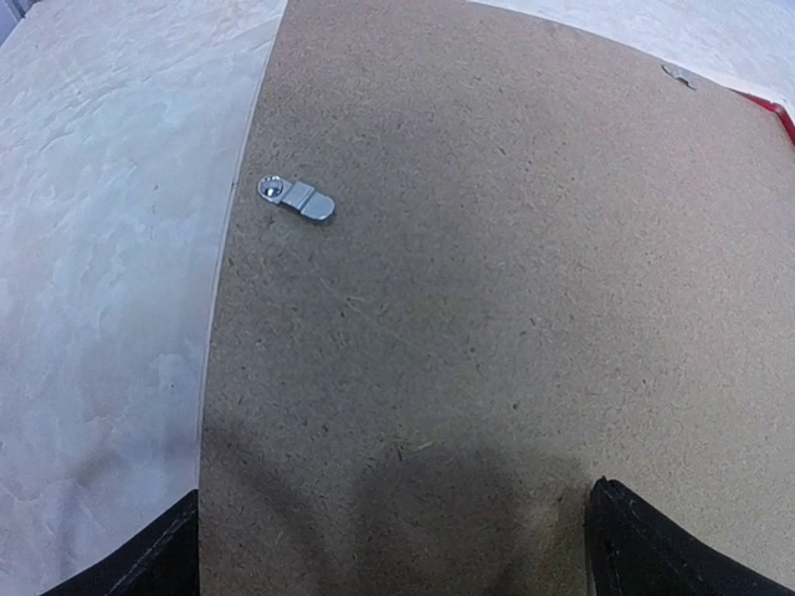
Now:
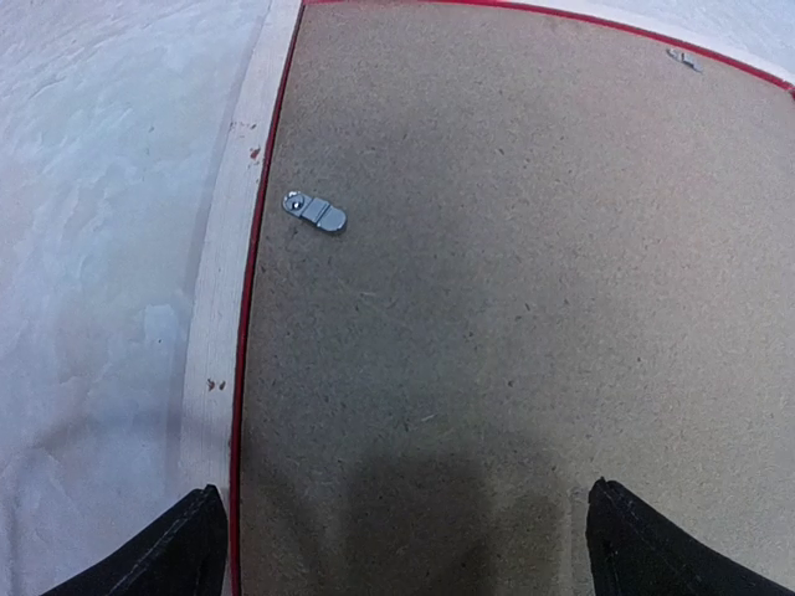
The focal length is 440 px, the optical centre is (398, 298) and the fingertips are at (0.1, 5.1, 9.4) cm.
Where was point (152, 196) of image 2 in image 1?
[160, 253]
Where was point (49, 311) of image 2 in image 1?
[72, 357]
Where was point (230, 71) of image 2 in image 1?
[227, 126]
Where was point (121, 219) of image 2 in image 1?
[133, 273]
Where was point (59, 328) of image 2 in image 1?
[82, 373]
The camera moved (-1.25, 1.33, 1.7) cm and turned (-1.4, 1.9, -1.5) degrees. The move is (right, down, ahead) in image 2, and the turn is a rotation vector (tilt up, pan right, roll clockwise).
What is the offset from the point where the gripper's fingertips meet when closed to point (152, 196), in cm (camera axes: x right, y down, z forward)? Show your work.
Same point in image 1: (160, 253)
Lens distortion: too large to triangulate
Depth by eye ≈ 15.0 cm
Right of the camera ≈ -9.6 cm
Down from the camera ≈ -4.0 cm
Offset = (right, down, depth) - fingertips = (-9.6, -4.0, 15.0) - (0.1, 5.1, 9.4) = (-9.7, -9.1, 5.6) cm
Is that point where the fingertips would close? no
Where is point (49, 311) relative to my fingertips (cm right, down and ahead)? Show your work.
Same point in image 1: (72, 357)
Lens distortion: too large to triangulate
Depth by eye ≈ 13.3 cm
Right of the camera ≈ -13.6 cm
Down from the camera ≈ 0.5 cm
Offset = (right, down, depth) - fingertips = (-13.6, 0.5, 13.3) - (0.1, 5.1, 9.4) = (-13.7, -4.6, 3.9) cm
Is that point where the fingertips would close? no
